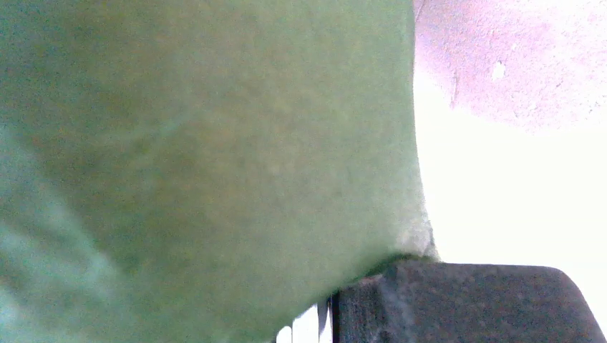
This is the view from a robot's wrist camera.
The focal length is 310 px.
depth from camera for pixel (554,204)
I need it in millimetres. It's about 143 mm away.
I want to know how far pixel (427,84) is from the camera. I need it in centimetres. I'd estimate 18.5 cm.
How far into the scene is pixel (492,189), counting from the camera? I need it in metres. Somewhere near 0.171 m.
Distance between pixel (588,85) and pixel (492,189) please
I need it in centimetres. The distance is about 6.9 cm.
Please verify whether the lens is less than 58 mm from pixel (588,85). Nope
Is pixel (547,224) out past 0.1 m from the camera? Yep
